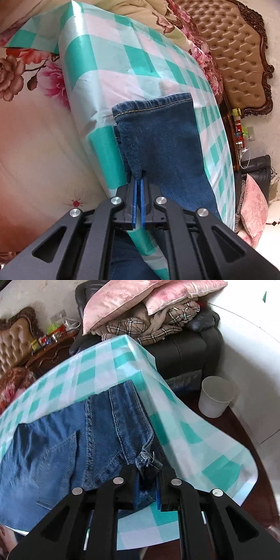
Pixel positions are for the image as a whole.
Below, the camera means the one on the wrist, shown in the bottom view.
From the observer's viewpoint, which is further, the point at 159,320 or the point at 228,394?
the point at 228,394

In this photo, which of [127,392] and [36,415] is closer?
[127,392]

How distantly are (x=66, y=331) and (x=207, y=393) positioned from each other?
128.1cm

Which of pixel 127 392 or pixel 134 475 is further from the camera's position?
pixel 127 392

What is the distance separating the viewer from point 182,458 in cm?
17.2

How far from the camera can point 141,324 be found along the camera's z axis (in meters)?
0.53

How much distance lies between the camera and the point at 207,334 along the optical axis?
1.873 ft

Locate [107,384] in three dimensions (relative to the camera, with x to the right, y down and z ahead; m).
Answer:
(-0.073, -0.077, 0.282)

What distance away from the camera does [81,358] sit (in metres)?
0.39

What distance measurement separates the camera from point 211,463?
0.19m

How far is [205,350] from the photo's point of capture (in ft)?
1.99

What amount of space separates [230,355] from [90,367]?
0.78m

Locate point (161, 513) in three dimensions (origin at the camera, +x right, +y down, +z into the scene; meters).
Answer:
(0.026, 0.124, 0.143)

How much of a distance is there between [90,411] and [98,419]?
0.02 m

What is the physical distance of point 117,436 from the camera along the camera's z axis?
6.56 inches

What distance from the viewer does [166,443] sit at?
18.5 centimetres

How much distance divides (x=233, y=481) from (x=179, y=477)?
3.65 inches
